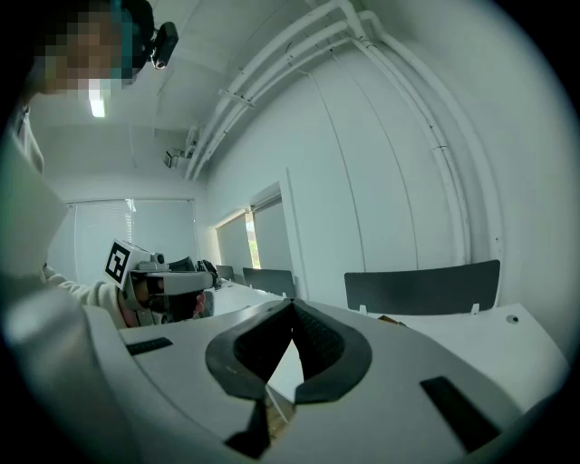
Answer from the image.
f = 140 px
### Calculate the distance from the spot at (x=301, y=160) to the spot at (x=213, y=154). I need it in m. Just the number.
2.244

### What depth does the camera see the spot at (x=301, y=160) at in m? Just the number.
1.003

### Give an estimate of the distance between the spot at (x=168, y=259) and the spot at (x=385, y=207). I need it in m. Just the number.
3.077

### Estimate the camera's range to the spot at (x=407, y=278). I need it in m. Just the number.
0.512

